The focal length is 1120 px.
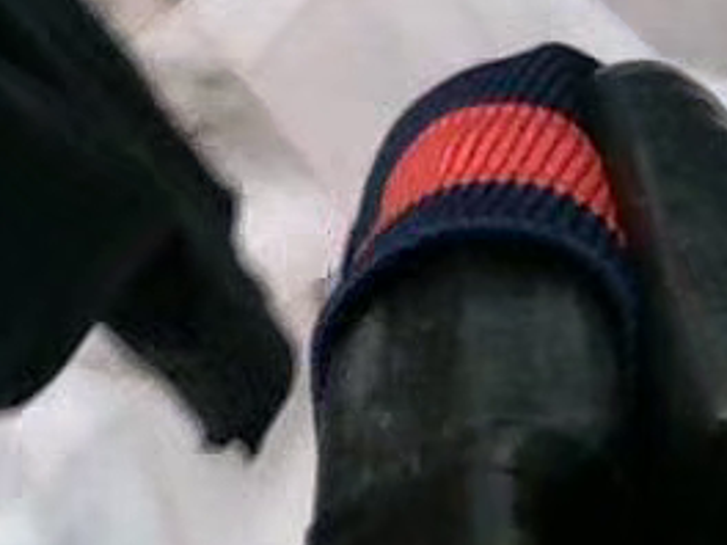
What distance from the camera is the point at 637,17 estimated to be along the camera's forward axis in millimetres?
960

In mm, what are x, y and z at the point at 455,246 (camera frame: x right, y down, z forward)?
(5, -2, 64)

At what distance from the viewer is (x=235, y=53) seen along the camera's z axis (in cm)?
102.2

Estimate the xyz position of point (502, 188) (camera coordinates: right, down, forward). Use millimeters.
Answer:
(8, -5, 66)

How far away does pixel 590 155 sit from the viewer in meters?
0.07

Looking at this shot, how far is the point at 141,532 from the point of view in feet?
2.70

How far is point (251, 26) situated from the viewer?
40.80 inches

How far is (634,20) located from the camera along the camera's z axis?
3.146 feet

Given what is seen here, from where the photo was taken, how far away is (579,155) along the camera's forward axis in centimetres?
7.1

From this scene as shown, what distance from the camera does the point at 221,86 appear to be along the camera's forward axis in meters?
1.01

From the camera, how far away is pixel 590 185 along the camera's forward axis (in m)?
0.07

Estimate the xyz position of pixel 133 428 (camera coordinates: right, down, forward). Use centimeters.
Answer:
(-17.3, 11.7, 86.1)
